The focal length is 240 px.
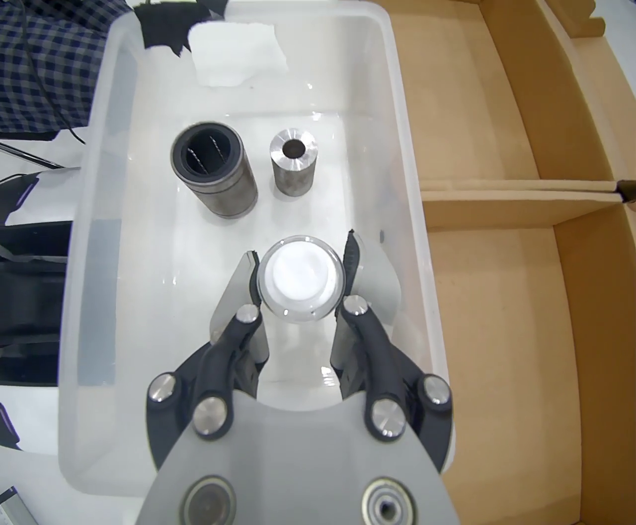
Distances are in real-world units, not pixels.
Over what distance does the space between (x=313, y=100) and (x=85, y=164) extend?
0.198 m

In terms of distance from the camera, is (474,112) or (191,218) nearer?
(191,218)

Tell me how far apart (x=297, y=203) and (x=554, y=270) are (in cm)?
27.8

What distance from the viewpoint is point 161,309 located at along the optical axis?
0.688 ft

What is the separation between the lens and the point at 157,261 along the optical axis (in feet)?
0.704

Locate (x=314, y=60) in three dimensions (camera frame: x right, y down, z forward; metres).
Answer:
(0.006, -0.164, 0.193)

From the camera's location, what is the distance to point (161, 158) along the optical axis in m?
0.232

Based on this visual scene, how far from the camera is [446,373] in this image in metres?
0.118

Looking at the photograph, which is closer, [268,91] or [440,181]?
[440,181]

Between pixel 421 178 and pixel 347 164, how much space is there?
7.9 cm

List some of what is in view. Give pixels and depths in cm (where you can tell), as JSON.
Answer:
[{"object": "dark sleeve", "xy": [216, 171]}, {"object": "steel bushing", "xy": [292, 166], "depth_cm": 18.5}, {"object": "clear bin", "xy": [408, 164]}]

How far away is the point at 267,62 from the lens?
192 mm

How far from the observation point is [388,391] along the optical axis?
63 millimetres

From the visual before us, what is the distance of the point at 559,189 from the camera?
0.173 m

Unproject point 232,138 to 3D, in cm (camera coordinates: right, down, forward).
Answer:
(-5.3, -8.2, 16.6)

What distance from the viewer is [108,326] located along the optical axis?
14.2cm

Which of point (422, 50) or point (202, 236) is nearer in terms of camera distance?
point (202, 236)

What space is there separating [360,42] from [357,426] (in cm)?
24.1
